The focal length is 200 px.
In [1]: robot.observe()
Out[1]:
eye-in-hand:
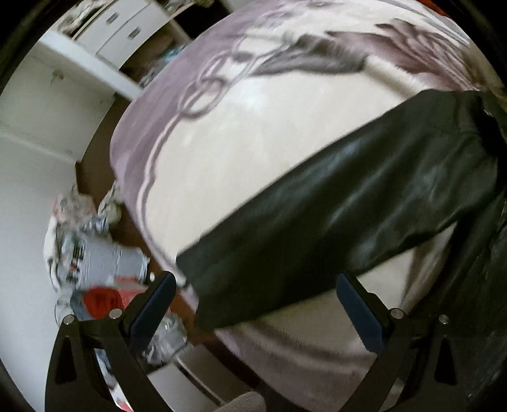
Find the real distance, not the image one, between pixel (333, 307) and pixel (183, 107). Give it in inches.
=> 15.0 inches
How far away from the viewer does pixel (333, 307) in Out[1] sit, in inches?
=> 6.4 inches
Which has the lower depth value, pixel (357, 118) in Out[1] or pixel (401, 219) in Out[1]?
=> pixel (401, 219) in Out[1]
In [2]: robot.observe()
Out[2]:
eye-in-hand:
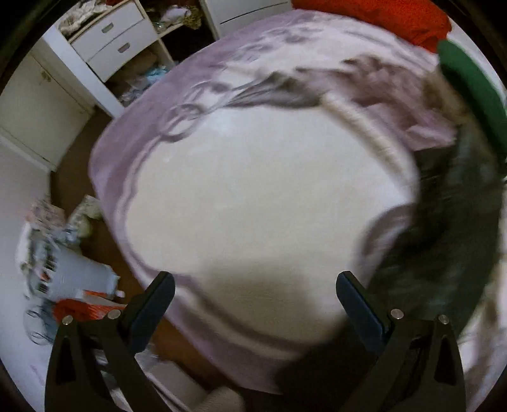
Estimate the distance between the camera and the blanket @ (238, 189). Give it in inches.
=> 9.8 inches
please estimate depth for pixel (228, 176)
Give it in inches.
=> 10.1 inches
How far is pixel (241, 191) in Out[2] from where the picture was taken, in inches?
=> 9.7 inches
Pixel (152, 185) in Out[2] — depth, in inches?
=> 11.3 inches
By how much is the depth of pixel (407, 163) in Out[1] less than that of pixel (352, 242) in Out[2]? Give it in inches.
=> 2.2 inches
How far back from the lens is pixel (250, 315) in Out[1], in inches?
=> 7.3 inches
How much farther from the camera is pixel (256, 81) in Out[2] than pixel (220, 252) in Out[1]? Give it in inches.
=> 4.7 inches
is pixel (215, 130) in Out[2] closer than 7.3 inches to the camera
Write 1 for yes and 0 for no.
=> 0
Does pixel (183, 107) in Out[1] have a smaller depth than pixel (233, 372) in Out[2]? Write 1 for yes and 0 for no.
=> 0
